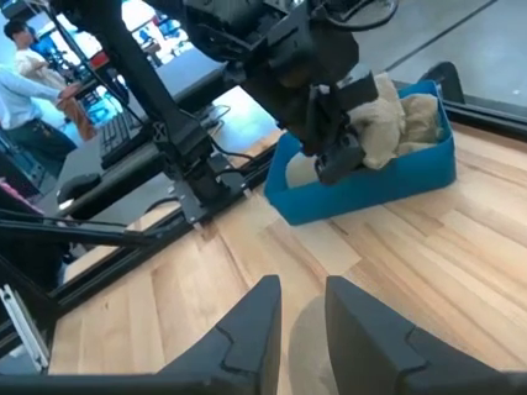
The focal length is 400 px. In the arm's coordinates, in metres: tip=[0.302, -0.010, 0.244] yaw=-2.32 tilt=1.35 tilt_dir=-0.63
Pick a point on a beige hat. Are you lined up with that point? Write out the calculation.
Beige hat: pixel (388, 122)
Where the gripper would land if it went straight down: below the picture
Error right in the picture: about 0.071 m
Error up in the picture: about 0.370 m
Picture right, in the arm's axes = (cos(yaw), sin(yaw)) = (cos(-2.32), sin(-2.32)) = (-0.681, -0.732)
Picture up, in the arm's axes = (-sin(yaw), cos(yaw)) = (0.732, -0.681)
Move = error right * picture right + error up * picture up = 0.071 * (-0.681, -0.732) + 0.370 * (0.732, -0.681) = (0.222, -0.304) m
Goal = tip + move = (0.302, -0.010) + (0.222, -0.304) = (0.524, -0.314) m
Distance to move = sqrt(0.222^2 + (-0.304)^2) = 0.376 m
Lined up (within 0.02 m)? 0.376 >= 0.02, so no
